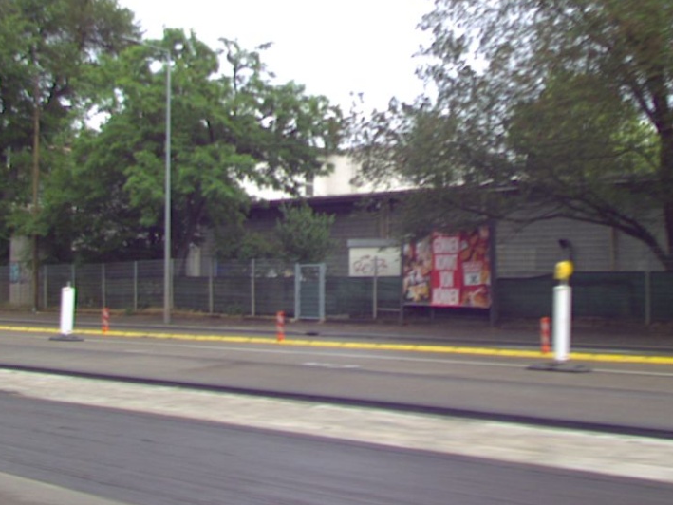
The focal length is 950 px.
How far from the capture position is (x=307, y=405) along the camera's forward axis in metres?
11.7

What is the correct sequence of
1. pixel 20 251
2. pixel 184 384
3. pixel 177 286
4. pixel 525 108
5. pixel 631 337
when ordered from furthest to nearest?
1. pixel 20 251
2. pixel 177 286
3. pixel 631 337
4. pixel 525 108
5. pixel 184 384

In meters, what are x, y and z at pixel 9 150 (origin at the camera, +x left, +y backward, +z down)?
(18.55, -53.69, -5.60)

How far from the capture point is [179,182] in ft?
122

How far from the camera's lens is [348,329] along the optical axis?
34045mm

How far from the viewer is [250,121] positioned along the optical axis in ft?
130

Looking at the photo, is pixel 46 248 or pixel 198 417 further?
pixel 46 248

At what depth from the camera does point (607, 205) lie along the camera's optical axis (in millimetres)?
27563

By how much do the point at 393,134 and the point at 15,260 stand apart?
29.0 metres

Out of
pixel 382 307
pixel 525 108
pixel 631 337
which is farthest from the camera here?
pixel 382 307

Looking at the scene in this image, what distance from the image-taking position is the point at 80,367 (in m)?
16.3

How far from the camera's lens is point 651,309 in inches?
1065

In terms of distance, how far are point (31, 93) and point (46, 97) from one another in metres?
4.76

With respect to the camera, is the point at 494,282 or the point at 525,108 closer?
the point at 525,108

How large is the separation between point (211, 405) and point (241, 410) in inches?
21.9

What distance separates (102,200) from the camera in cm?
4167

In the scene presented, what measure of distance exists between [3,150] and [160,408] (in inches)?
1791

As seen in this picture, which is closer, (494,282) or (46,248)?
(494,282)

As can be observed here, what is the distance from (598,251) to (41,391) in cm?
3012

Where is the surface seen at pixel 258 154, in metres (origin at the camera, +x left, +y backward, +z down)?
(3.44, -41.90, -4.19)

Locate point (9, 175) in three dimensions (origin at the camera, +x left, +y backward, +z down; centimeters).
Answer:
(1859, -5382, -428)

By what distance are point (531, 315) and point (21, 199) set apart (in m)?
31.6

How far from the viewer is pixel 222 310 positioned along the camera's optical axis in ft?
128
